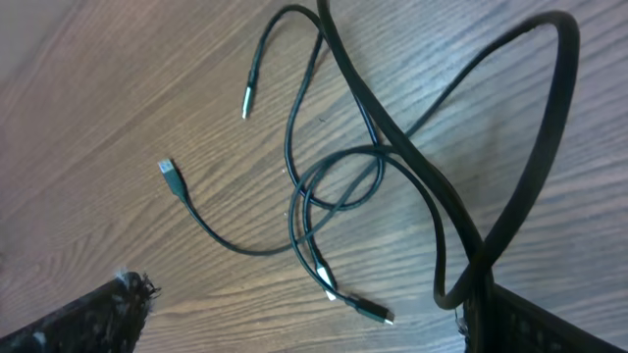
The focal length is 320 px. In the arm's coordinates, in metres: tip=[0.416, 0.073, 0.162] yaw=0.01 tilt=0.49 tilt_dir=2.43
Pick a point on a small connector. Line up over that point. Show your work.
Small connector: at (173, 177)
Spot straight below the gripper: (392, 197)
Error right in the image ≈ -0.226 m
Error up in the image ≈ 0.004 m
Image right, in the arm's axes = (cos(yaw), sin(yaw)) = (cos(0.01), sin(0.01)) = (1.000, 0.010)
Image up, in the arm's axes = (-sin(yaw), cos(yaw)) = (-0.010, 1.000)
Move = error right × image right + error up × image up = -0.226 × (1.000, 0.010) + 0.004 × (-0.010, 1.000) = (-0.226, 0.002) m
Target = tip + move = (0.416, 0.073) + (-0.226, 0.002) = (0.190, 0.075) m
Distance to move = √((-0.226)² + 0.002²) = 0.226 m
Lined up before the move (within 0.02 m)? 0.226 ≥ 0.02, so no
